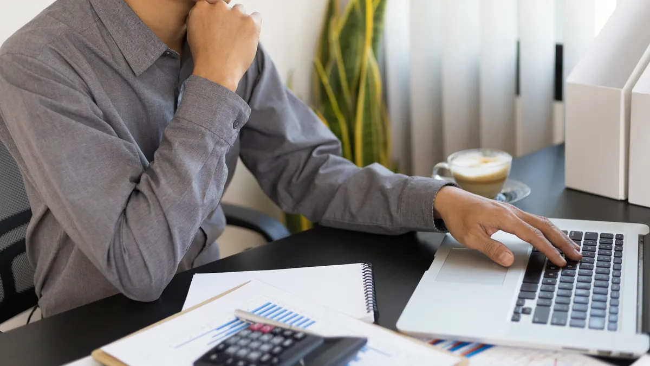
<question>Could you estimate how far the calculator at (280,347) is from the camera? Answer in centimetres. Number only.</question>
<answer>81.0</answer>
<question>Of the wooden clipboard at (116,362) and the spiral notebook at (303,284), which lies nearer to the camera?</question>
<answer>wooden clipboard</answer>
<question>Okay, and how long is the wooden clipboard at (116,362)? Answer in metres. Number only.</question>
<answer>0.304</answer>
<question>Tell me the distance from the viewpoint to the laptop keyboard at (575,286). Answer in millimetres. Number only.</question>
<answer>909</answer>
